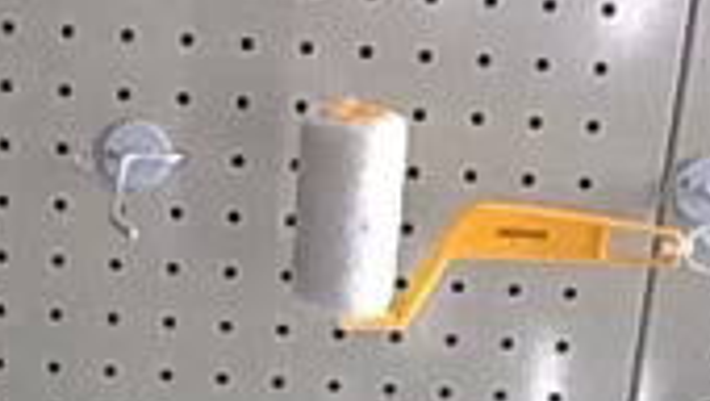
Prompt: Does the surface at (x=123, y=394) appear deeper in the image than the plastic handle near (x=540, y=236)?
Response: Yes.

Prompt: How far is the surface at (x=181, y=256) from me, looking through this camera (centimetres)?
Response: Looks like 45.6 cm.

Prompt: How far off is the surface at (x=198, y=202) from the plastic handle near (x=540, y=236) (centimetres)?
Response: It comes to 16.5 cm.

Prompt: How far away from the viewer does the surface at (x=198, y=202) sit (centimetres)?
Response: About 45.0 cm from the camera.

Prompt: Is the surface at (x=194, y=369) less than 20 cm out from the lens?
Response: No.

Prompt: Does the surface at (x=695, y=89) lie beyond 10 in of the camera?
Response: Yes.

